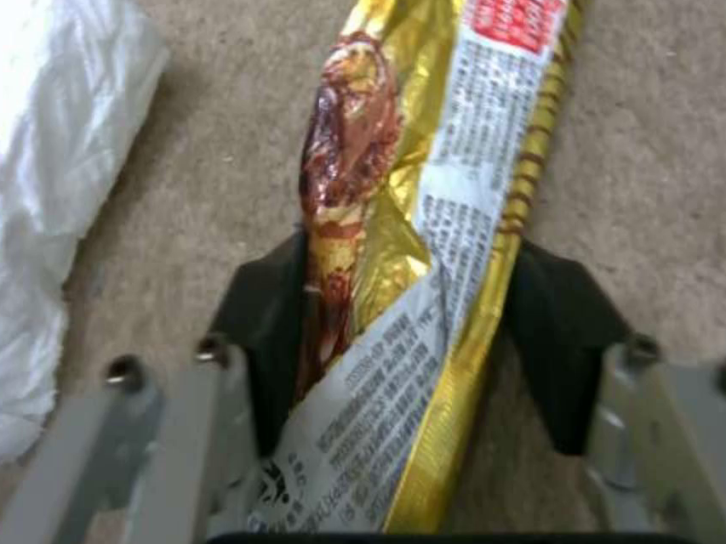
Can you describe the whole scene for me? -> A gripper with black fingertips is positioned around a shiny gold wrapper with a white panel of printed text and reddish-brown artwork. A crumpled white piece of material, which looks like tissue or thin plastic, lies to the left. Both are on a plain brownish surface.
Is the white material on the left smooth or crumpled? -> It is crumpled.
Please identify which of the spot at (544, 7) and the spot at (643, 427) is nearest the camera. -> The closer one is the spot at (643, 427).
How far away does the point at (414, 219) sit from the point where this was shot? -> I'd say 4.6 inches.
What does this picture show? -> It shows a close-up of a gripper's two fingers on either side of a crinkled gold wrapper, with something white and crumpled nearby on a brownish surface.
